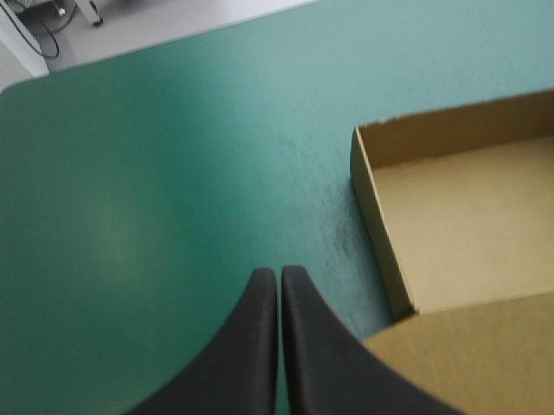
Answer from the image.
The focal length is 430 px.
(1) Depth estimate for the surface at [215, 124], please. No need to be exact.
Solution: ~57 centimetres
(2) What's the length of the vector from the surface at [215, 124] to the surface at [447, 88]? No need to be exact.
Solution: ~30 centimetres
(3) Compared with the surface at [293, 294], is the surface at [60, 146] farther from the camera? Return a boolean.
Solution: true
